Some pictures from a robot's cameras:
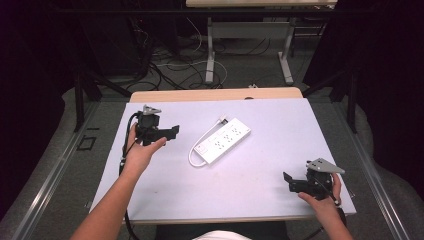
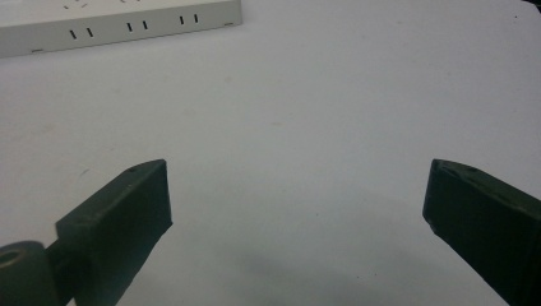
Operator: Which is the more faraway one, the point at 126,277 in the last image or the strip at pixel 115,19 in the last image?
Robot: The strip at pixel 115,19 in the last image
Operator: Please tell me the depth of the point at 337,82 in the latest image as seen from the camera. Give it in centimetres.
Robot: 20.9cm
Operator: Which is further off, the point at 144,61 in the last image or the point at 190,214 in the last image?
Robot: The point at 144,61 in the last image
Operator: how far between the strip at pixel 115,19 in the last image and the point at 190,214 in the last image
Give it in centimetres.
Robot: 18.9cm
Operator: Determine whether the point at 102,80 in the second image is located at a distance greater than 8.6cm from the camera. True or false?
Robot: True
